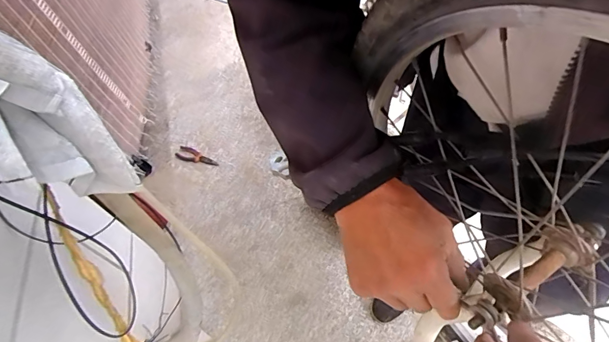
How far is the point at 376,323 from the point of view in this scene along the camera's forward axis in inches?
41.14

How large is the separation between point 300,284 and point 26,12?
41.79 inches

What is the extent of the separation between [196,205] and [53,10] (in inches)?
28.94

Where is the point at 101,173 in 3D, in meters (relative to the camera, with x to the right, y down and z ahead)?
(-0.277, 0.004, 0.533)

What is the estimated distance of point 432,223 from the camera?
0.282 meters

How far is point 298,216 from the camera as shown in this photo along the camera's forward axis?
4.247ft

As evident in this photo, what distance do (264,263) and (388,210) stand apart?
98.3 cm

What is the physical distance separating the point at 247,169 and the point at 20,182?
3.394 feet

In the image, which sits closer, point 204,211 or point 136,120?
point 204,211

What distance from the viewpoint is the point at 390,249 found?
0.877ft

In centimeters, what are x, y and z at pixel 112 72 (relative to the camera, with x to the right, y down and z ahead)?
(-73.4, -37.7, 149.1)

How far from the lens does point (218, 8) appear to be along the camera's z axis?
2.174 metres

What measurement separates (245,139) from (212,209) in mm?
336

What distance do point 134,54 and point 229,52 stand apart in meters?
0.425

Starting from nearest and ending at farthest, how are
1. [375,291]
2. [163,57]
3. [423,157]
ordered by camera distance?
[375,291], [423,157], [163,57]

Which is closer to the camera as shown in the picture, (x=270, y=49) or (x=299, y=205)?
(x=270, y=49)

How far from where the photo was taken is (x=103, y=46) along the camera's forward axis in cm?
143.6

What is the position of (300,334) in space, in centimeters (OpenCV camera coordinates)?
(-1.1, 46.2, 105.7)

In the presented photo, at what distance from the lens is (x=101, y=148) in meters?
0.509

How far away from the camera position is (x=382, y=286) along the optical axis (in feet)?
0.897

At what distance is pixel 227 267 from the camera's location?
3.905 feet

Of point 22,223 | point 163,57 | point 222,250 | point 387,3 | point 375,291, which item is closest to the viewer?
point 387,3
